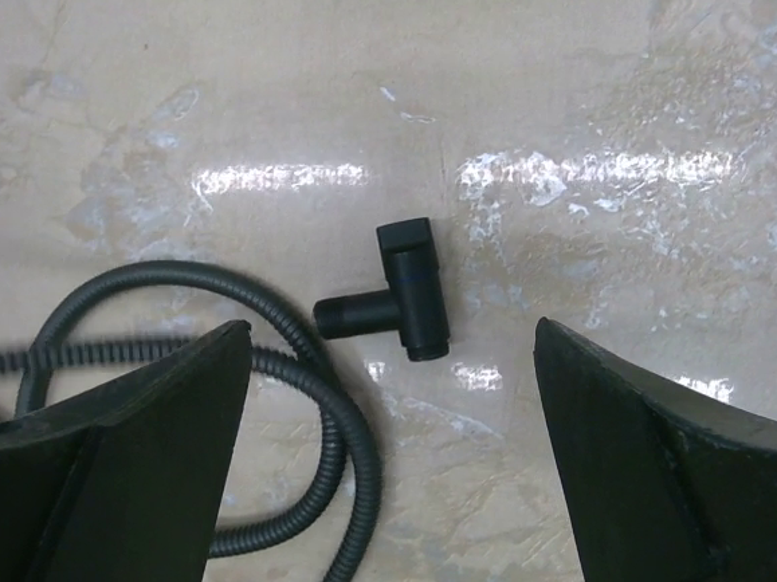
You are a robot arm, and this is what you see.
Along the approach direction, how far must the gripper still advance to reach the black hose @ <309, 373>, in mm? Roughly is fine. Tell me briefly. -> About 44 millimeters, forward only.
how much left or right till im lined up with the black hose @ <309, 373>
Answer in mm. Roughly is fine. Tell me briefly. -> Probably 41 millimeters to the left.
